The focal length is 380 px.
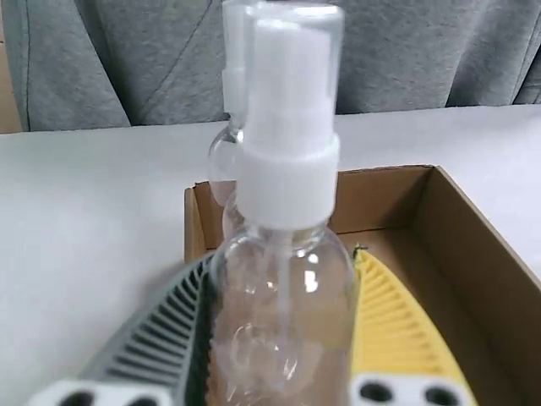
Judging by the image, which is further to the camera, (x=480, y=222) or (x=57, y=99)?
(x=57, y=99)

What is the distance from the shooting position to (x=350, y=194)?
266mm

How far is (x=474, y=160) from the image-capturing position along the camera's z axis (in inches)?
14.37

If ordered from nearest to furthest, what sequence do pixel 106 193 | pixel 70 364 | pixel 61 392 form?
pixel 61 392
pixel 70 364
pixel 106 193

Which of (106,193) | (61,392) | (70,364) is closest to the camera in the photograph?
(61,392)

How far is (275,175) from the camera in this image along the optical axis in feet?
0.283

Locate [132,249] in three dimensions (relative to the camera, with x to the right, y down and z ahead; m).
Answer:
(-0.100, 0.032, 0.273)

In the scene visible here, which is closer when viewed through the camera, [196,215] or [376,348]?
[376,348]

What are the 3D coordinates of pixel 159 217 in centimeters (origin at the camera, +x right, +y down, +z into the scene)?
(-8.9, 1.0, 30.2)

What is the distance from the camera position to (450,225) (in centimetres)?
24.9

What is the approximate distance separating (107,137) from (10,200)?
4.64 inches

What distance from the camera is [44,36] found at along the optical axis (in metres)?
0.359

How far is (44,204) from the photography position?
1.055ft

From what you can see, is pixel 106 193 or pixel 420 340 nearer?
pixel 420 340

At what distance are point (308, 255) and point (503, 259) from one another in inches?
6.34

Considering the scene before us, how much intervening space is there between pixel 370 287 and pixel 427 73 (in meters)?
0.388

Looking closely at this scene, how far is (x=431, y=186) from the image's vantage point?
263 millimetres

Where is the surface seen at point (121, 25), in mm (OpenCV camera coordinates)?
(-141, -168, 360)

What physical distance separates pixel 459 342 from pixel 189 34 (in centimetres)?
34.1

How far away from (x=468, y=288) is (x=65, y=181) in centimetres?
33.5

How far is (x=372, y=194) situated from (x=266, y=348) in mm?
188

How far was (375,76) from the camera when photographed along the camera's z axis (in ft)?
1.395

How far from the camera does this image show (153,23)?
1.182 feet
